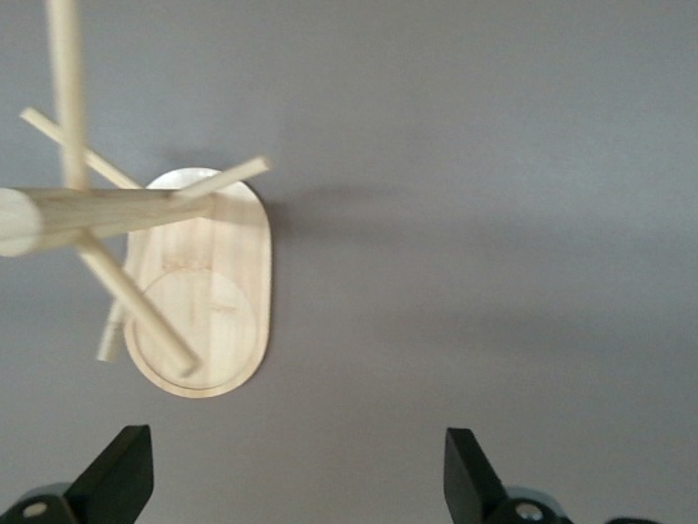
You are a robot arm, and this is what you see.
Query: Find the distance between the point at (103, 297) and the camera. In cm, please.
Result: The depth is 46.8 cm.
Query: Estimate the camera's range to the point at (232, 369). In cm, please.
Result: It's 47.4 cm away.
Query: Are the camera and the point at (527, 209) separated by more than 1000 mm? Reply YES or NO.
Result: NO
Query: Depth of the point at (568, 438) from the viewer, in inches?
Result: Close to 19.9 in.
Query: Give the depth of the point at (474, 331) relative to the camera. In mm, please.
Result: The depth is 486 mm.
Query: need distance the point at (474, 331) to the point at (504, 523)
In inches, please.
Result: approx 15.5 in
